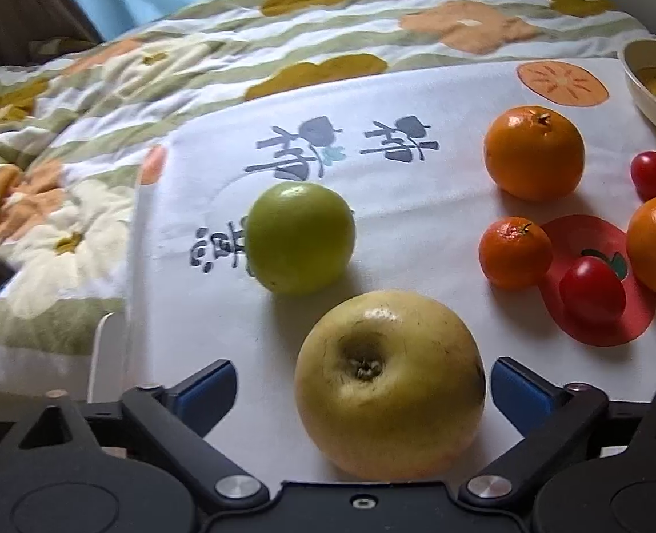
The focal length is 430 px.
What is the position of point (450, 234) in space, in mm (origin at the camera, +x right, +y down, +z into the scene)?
(68, -18, 230)

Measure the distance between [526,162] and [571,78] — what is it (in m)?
0.191

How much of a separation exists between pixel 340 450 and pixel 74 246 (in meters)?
0.610

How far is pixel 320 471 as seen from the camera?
16.7cm

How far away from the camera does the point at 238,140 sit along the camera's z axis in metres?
0.312

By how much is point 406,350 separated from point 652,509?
0.300 ft

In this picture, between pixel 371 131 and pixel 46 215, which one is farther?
pixel 46 215

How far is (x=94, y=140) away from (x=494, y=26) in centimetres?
86.5

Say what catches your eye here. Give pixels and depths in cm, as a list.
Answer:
- flowered duvet [85, 99]: 82.8 cm
- big yellow apple [388, 382]: 12.8 cm

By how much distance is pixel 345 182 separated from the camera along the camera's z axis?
267mm

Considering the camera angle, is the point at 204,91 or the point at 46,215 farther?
the point at 204,91

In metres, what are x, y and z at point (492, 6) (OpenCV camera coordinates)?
(0.376, -0.619, 0.817)

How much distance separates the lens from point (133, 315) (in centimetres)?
21.8

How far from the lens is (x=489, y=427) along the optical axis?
16.5 cm

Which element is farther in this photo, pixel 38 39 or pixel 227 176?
pixel 38 39

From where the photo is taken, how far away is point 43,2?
3.424 ft

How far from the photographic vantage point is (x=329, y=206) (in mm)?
200

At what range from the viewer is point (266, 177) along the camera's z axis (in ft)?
0.924
